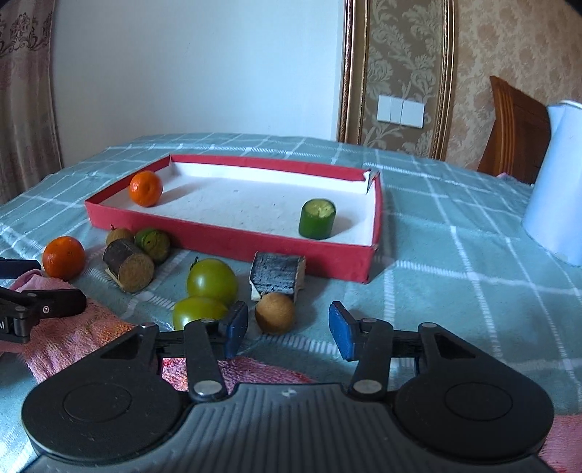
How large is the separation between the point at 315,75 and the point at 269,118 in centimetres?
22.8

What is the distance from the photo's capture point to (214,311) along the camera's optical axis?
0.14 m

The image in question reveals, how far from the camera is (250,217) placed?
11.53 inches

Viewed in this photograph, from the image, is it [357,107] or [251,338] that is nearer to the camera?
[251,338]

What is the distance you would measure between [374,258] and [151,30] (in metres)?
1.09

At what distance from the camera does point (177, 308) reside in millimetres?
143

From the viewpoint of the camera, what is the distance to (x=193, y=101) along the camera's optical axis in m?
0.85

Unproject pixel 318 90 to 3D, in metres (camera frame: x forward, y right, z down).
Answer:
(0.835, 0.104, -0.528)

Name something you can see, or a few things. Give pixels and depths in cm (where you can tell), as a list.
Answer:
- green cut cylinder (317,218): 24.3 cm
- switch plate (397,111): 78.9 cm
- bark-covered cylinder (128,267): 17.6 cm
- red shallow box (233,242): 21.3 cm
- small brown round fruit (275,312): 15.6 cm
- curtain (26,91)

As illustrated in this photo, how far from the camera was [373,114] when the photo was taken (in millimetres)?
800

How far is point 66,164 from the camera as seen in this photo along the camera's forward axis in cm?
92.4

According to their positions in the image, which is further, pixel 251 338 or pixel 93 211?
pixel 93 211

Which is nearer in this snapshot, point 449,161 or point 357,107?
point 357,107

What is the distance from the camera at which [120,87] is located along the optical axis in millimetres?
790

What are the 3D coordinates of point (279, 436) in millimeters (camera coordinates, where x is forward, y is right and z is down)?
(44, -2, 38)

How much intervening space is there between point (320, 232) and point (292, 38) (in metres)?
0.84

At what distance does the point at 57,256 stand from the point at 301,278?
212mm

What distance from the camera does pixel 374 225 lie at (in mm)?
237
